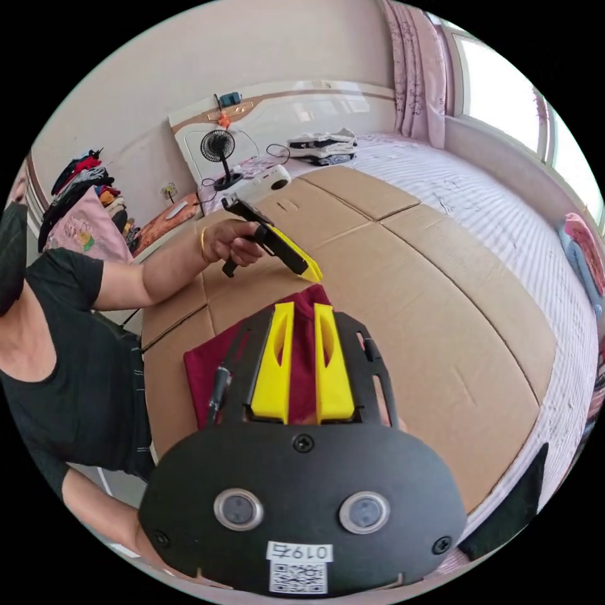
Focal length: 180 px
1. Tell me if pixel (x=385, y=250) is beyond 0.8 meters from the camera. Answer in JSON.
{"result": false}
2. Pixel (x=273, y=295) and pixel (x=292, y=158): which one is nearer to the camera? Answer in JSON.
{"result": "pixel (x=273, y=295)"}
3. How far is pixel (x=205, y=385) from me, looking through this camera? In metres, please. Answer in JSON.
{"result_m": 0.307}
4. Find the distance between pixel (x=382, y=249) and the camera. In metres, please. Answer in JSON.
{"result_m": 0.468}
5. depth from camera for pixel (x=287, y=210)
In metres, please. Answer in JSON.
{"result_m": 0.663}
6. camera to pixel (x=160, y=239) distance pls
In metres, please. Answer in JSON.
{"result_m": 0.983}
